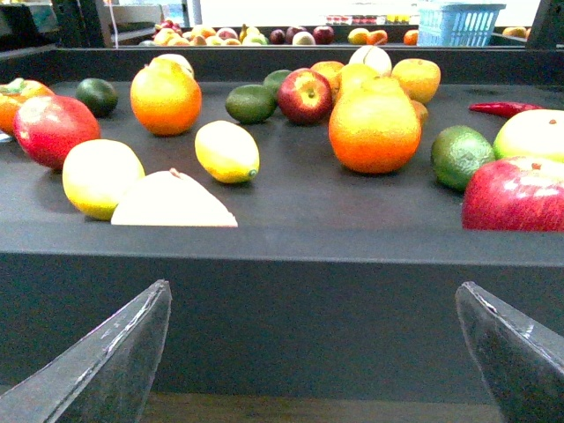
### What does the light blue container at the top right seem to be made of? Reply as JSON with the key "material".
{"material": "plastic"}

### Straight-line distance, the lemon located at (227, 150) to the red fruit located at (49, 131)?
191 mm

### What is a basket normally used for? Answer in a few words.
Holding or carrying things

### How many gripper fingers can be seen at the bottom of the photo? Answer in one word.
Two

